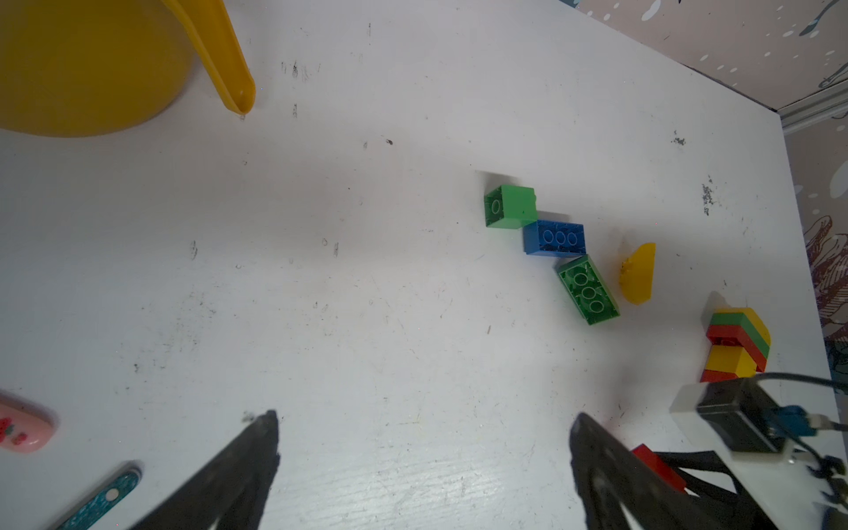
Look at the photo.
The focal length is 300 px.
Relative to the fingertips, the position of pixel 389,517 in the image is lower.
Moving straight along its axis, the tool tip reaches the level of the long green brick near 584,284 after 20.3 centimeters.
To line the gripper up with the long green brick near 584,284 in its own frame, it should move 16.9 centimeters right and 7.4 centimeters down.
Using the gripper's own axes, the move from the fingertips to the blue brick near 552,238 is 13.3 centimeters right, 3.2 centimeters down and 21.9 centimeters forward.
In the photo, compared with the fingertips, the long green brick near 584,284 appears higher.
